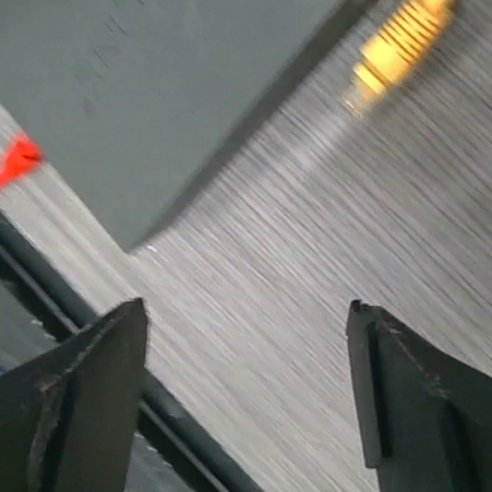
For alignment with the yellow plug @ (393, 51), is a left correction of the hand required? (Y/N)
Answer: N.
Suppose you drive the end effector forward by 10 centimetres. Would you still come up short of the yellow plug @ (393, 51)? (Y/N)
Answer: N.
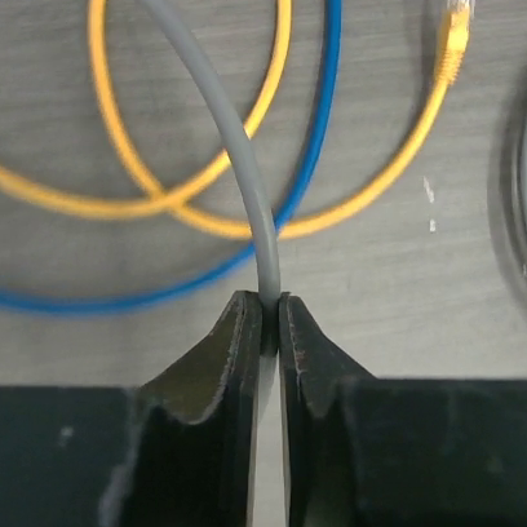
For alignment with the yellow plug @ (452, 41), is a left correction of the hand required? (Y/N)
Answer: N.
Suppose you drive the end effector forward by 7 centimetres. Would you still come up short of the yellow plug @ (452, 41)? (Y/N)
Answer: Y.
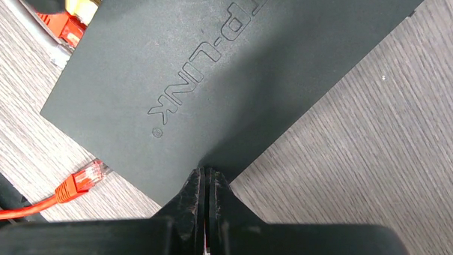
For alignment with the yellow plug, is a left correction of the hand required? (Y/N)
Answer: Y.
Suppose you drive the end effector forward by 2 centimetres. Would you still come up short of the yellow plug? (Y/N)
Answer: Y.
